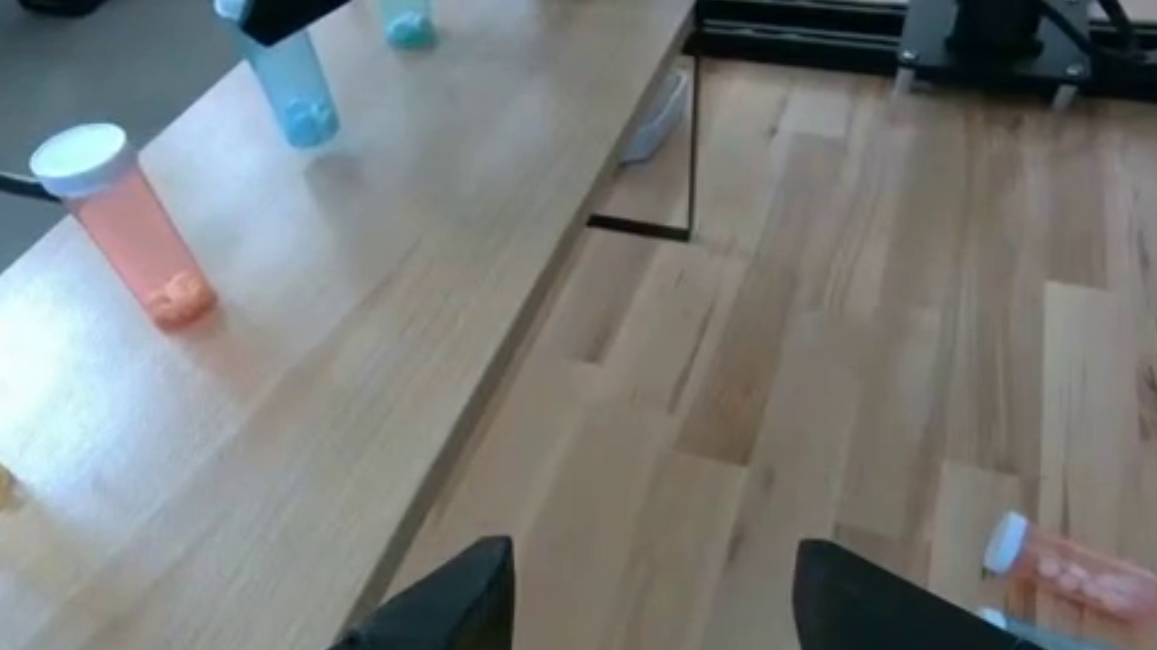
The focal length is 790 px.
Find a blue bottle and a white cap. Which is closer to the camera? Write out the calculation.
Blue bottle: pixel (287, 66), depth ≈ 28.8 cm
White cap: pixel (83, 158), depth ≈ 21.8 cm
Depths: 21.8 < 28.8
Closer: white cap
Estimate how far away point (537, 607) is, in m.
0.35
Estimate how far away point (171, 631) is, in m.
0.19
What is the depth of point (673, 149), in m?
0.54
